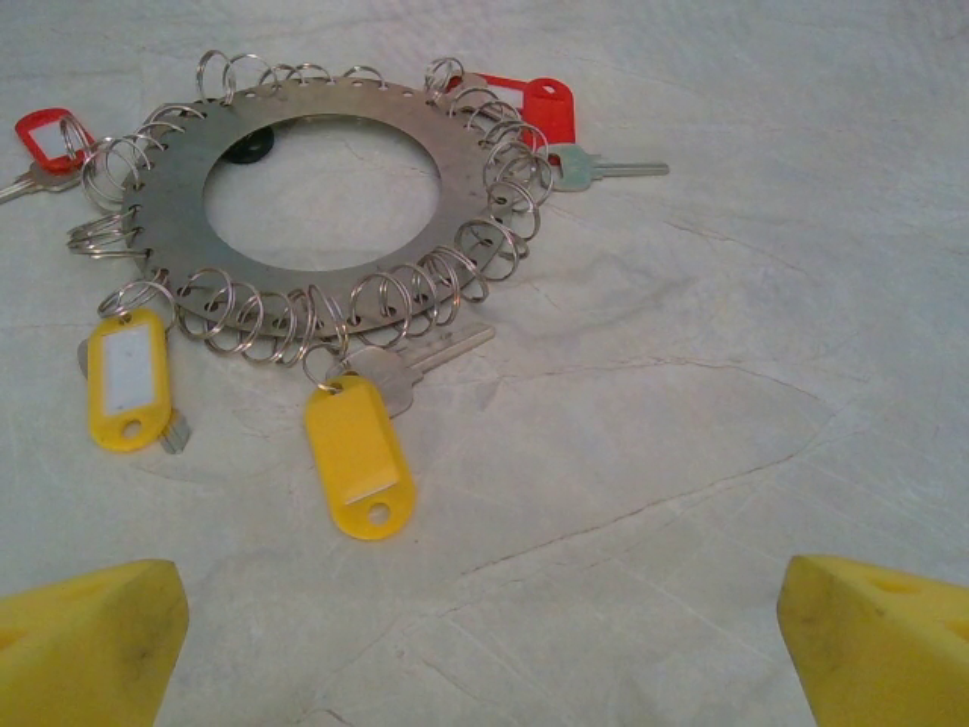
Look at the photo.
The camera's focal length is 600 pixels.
Operator: How wide is the yellow tag where the fingers would close on it, in millimeters?
Robot: That'd be about 21 mm.
Operator: Now determine: the keys or the red tags, which is farther from the camera?
Robot: That's the red tags.
Operator: Report the depth value at the yellow tag. (in millimeters)
Robot: I'd say 152 mm.
